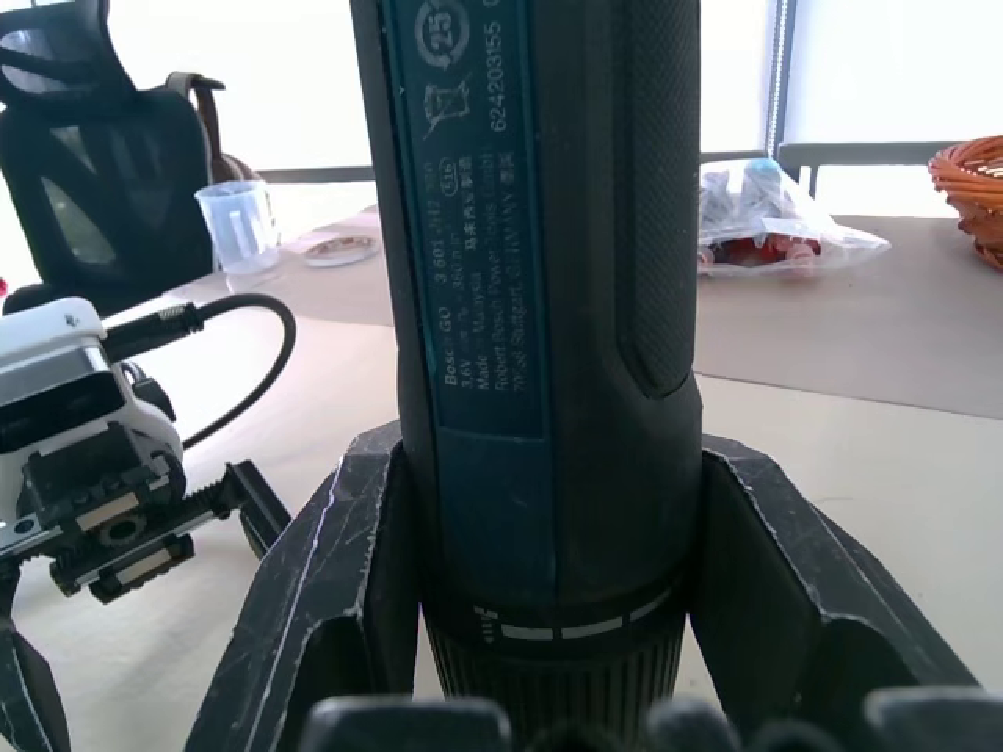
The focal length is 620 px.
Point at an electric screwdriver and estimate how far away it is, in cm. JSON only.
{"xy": [535, 124], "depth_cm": 5.7}
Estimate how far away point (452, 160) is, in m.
0.060
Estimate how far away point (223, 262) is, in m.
0.720
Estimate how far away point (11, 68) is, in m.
1.035
